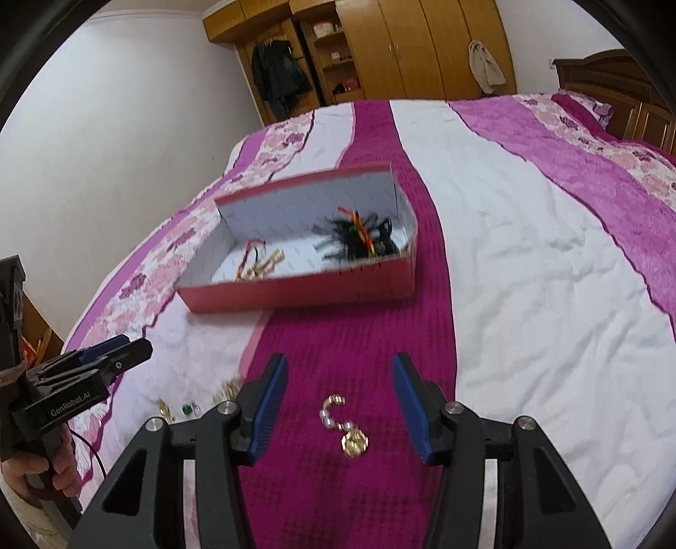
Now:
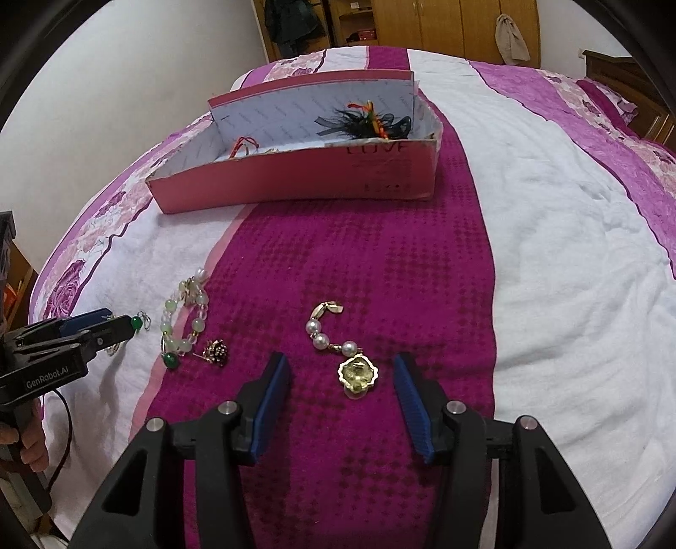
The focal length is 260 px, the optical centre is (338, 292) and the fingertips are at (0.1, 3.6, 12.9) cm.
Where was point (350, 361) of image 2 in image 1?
[349, 434]
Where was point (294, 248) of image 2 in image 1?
[307, 356]
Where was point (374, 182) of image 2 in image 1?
[363, 292]
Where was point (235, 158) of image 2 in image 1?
[251, 277]
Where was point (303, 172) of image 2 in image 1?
[306, 290]
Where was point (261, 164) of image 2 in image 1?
[273, 285]
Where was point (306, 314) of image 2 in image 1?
[319, 405]
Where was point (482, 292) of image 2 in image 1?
[447, 380]
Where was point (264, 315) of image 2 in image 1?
[290, 408]
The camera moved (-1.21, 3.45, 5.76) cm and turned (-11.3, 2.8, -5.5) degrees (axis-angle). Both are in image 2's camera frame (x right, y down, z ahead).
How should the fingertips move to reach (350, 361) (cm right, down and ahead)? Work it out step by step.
Same point in image 1: (349, 434)
Lens distortion: large, but it has little effect on this depth
With the camera's turn undone = (349, 434) rotated by (11.3, -2.8, 5.5) degrees = (326, 373)
Shift in x = 326 - 350 = -24 px
Pixels from centre = 326 - 338 = -12 px
Depth = (focal length · move right - pixels from centre · move ahead) / shift = (260 · (-1.21) - (-12) · 5.76) / (-24) = (-314.6 - (-69.12)) / (-24) = -245.48 / (-24) = 10.2 cm
Right of the camera = (x - centre x) · depth / focal length = (350 - 338) · 10.2 / 260 = 0.5 cm
Down from the camera = (y - centre y) · depth / focal length = (361 - 292) · 10.2 / 260 = 2.7 cm
From the fingertips = (right, down, depth) - fingertips = (0.5, 2.7, 10.2) - (0.1, 3.6, 12.9) = (0.4, -0.9, -2.7) cm
Between the fingers? maybe
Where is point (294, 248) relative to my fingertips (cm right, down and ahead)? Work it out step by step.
Same point in image 1: (307, 356)
Lens distortion: small
With the camera's turn undone = (307, 356) rotated by (11.3, -2.8, 5.5) degrees = (292, 300)
Shift in y = 300 - 248 = 52 px
Pixels from centre = 300 - 292 = 8 px
Depth = (focal length · move down - pixels from centre · move ahead) / shift = (260 · 3.45 - 8 · 5.76) / 52 = (897 - 46.08) / 52 = 850.92 / 52 = 16.4 cm
Right of the camera = (x - centre x) · depth / focal length = (294 - 338) · 16.4 / 260 = -2.8 cm
Down from the camera = (y - centre y) · depth / focal length = (248 - 292) · 16.4 / 260 = -2.8 cm
From the fingertips = (right, down, depth) - fingertips = (-2.8, -2.8, 16.4) - (0.1, 3.6, 12.9) = (-2.9, -6.4, 3.5) cm
Between the fingers? no
